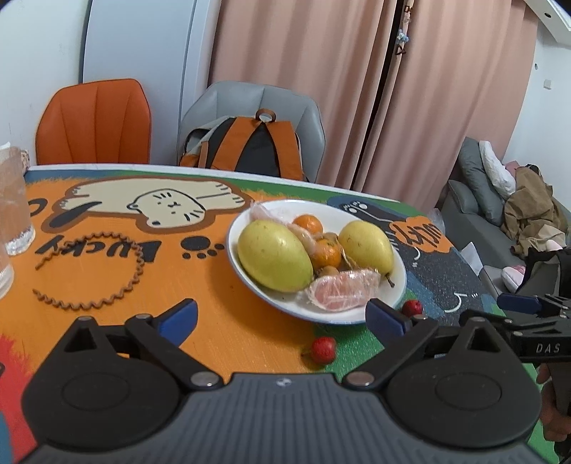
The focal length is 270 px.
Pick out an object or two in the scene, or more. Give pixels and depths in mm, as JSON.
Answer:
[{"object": "backpack", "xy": [250, 143], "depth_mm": 729}, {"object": "sofa", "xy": [467, 230], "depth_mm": 1563}, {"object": "white bowl", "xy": [331, 216], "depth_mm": 369}, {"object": "orange chair", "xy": [95, 121], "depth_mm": 761}]

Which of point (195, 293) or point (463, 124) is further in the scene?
point (463, 124)

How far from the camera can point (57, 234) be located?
0.27 m

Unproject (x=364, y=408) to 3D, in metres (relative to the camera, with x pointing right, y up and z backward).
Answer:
(0.018, -0.038, -0.048)

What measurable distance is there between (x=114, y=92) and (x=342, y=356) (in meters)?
1.10

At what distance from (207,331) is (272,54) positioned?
58.53 inches

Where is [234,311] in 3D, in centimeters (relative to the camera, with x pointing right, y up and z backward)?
(-4.6, -7.2, -24.8)

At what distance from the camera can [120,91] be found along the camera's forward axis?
761 mm

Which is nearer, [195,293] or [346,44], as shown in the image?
[195,293]

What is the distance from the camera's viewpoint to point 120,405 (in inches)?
1.70

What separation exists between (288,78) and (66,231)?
1402 millimetres

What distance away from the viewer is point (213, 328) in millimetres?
226

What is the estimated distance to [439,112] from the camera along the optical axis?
4.750 feet

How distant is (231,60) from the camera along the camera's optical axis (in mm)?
1212

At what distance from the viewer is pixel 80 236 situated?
27.7 centimetres

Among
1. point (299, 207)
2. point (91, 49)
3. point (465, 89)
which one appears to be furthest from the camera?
point (465, 89)

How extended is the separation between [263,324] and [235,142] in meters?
0.60

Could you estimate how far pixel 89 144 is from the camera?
775mm
